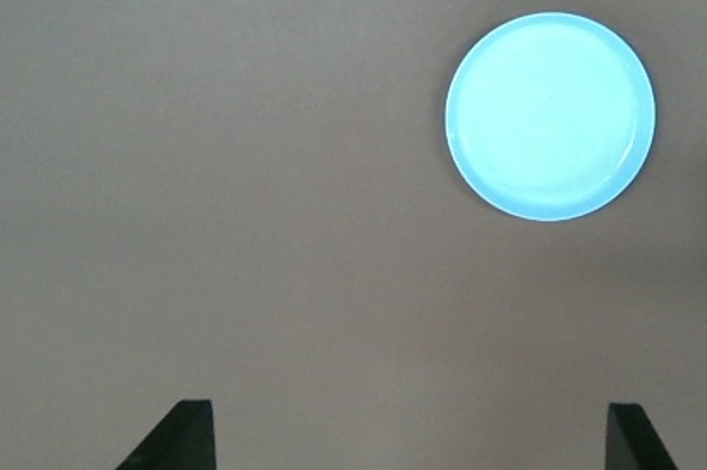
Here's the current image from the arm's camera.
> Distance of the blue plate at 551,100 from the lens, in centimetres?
Approximately 60.3 cm.
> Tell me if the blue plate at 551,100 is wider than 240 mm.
No.
